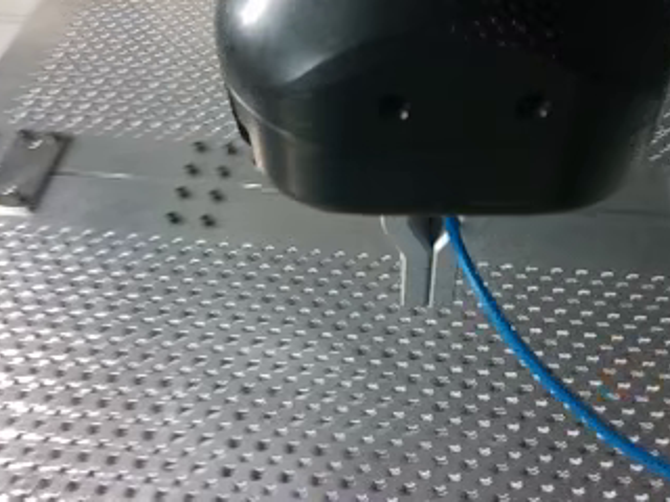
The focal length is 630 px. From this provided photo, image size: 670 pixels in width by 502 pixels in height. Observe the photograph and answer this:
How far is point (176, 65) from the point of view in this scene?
2.316ft

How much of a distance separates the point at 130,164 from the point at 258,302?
8.18 inches

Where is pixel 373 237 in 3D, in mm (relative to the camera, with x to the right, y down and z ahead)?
(33, -12, 544)

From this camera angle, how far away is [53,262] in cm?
55.1

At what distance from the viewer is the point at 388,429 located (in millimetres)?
438

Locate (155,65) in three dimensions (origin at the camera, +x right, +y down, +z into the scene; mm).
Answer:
(-191, -199, 708)

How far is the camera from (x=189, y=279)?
20.89 inches

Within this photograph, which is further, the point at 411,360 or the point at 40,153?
the point at 40,153

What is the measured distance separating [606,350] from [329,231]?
9.57 inches

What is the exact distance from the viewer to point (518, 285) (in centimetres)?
50.3

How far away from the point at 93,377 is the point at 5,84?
0.385 m

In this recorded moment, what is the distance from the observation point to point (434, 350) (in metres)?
0.473

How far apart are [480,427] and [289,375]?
0.142 meters

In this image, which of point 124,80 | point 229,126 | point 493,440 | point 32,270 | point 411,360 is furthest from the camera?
point 124,80

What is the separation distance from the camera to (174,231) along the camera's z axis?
56.3 cm

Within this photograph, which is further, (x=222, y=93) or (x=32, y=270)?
(x=222, y=93)

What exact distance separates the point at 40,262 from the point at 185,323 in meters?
0.145

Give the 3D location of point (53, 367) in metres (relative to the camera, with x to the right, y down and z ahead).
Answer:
(-0.209, 0.087, 0.490)

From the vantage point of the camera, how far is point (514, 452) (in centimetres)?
41.9

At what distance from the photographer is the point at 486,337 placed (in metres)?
0.477

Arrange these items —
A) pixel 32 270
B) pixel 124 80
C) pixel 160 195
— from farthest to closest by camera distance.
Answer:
1. pixel 124 80
2. pixel 160 195
3. pixel 32 270

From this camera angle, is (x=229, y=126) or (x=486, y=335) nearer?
(x=486, y=335)

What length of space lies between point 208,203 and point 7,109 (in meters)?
0.259
